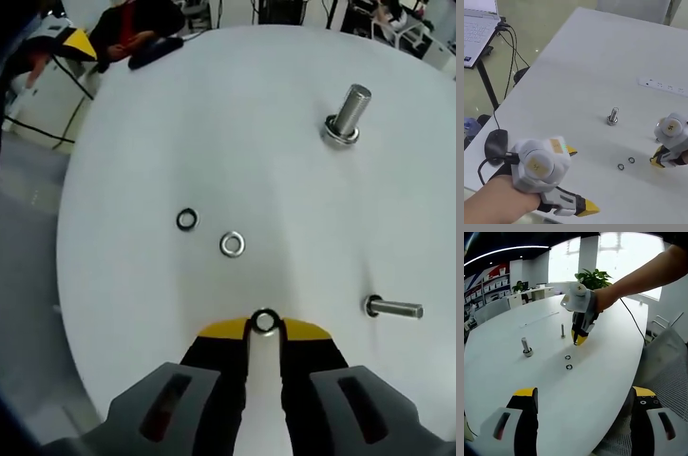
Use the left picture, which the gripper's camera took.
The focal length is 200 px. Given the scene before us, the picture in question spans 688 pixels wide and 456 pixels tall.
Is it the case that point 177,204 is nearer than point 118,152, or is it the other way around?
point 177,204

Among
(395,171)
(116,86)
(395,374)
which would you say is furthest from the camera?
(116,86)

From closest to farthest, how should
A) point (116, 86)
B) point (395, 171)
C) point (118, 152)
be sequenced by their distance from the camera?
1. point (395, 171)
2. point (118, 152)
3. point (116, 86)

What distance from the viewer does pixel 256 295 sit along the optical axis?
138 millimetres

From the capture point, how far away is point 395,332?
11.1 centimetres

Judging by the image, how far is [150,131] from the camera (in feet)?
0.63

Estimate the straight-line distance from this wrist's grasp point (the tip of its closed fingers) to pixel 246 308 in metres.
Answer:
0.02

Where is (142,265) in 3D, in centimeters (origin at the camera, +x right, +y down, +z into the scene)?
(-7.1, 3.0, 15.5)

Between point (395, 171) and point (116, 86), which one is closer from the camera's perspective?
point (395, 171)

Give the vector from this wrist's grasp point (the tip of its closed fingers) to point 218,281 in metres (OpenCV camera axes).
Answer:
(-0.028, -0.025, 0.022)

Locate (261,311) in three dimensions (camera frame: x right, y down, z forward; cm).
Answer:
(2.1, 5.4, 12.1)

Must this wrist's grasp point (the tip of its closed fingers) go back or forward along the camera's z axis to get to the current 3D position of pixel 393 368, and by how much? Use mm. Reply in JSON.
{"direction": "back", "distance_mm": 22}

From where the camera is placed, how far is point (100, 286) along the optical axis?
6.15 inches

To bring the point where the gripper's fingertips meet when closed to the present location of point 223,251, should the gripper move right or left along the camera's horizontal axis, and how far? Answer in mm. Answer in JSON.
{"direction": "left", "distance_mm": 25}

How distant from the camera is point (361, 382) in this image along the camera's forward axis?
41mm

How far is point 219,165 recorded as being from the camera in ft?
0.55

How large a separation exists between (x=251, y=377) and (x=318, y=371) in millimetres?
90

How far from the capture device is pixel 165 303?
0.14 meters

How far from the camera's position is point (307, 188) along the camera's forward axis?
0.505 ft

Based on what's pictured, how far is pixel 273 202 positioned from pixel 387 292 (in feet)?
0.41

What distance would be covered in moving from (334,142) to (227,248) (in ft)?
0.43

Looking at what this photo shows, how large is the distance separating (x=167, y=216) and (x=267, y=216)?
0.08 meters

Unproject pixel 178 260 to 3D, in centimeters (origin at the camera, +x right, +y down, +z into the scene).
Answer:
(-3.9, 2.4, 15.3)

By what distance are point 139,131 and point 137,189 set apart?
79 mm

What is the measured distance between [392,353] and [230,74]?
1.171 feet

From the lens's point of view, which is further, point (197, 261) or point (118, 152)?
point (118, 152)

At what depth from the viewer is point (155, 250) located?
157 millimetres
